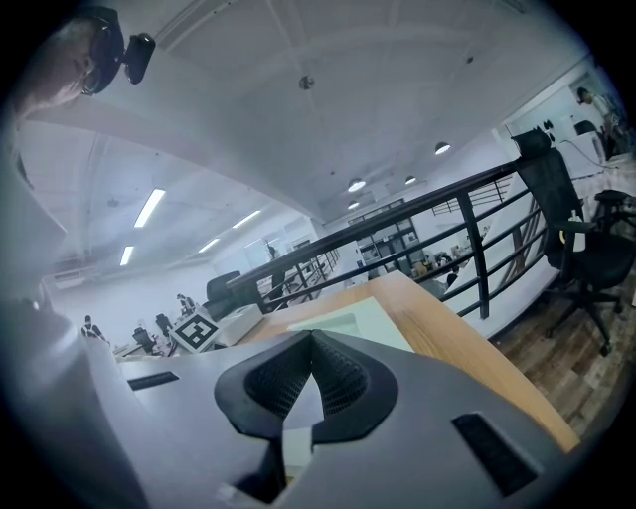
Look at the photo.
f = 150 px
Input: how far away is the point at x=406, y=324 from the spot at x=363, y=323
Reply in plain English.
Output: Around 4.4 inches.
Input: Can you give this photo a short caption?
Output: A gripper's-eye view of a wooden desk beside a black railing in a bright, white-ceilinged office.
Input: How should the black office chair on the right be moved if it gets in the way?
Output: Roll it slowly on its casters while holding the backrest, keeping it clear of the railing.
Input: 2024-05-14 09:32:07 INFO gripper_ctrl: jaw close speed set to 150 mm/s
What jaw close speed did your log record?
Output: The log recorded a jaw close speed of 150 mm/s.
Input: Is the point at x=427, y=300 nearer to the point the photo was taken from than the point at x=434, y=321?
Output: No
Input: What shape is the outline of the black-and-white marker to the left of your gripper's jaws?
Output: The marker is square, though it looks tilted from this angle.
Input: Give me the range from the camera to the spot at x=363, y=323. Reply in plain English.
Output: Around 10.6 inches.
